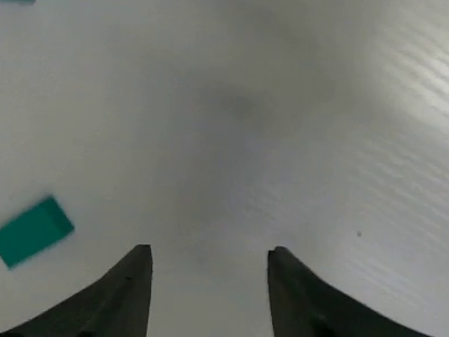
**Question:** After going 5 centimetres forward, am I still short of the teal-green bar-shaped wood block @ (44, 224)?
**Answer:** yep

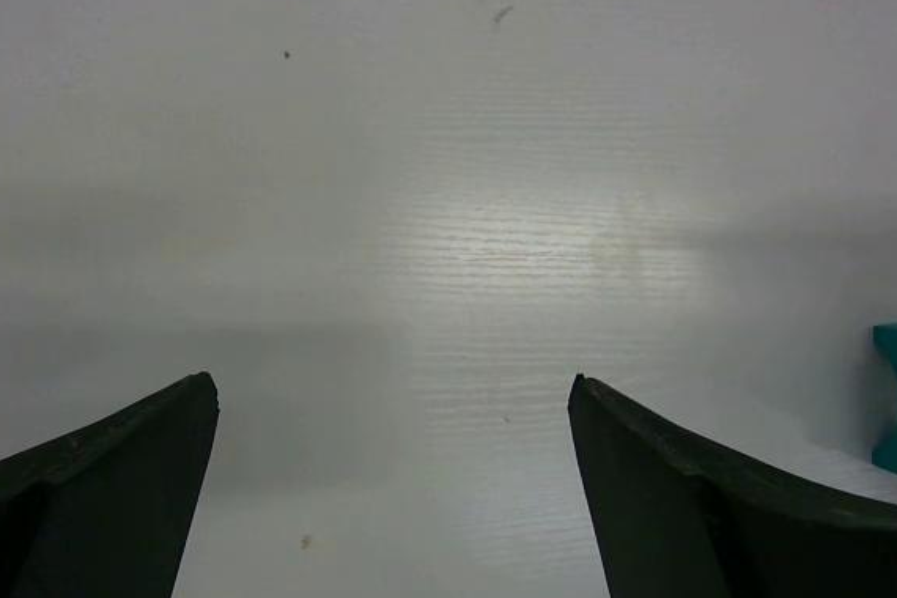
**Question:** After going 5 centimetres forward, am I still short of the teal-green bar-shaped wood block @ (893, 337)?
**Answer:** yep

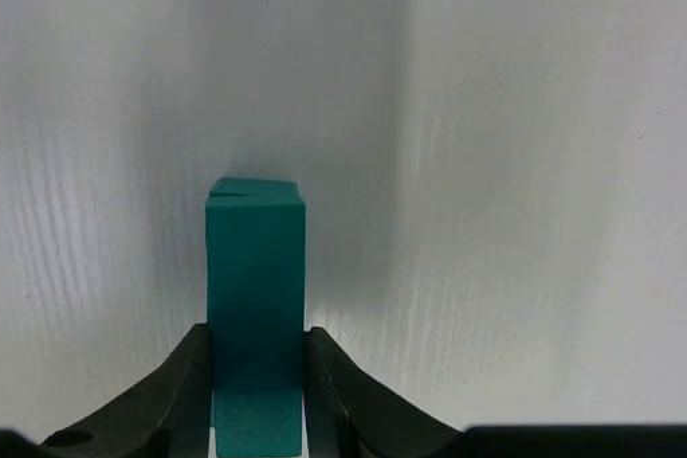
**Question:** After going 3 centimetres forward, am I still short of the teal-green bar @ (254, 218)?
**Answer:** nope

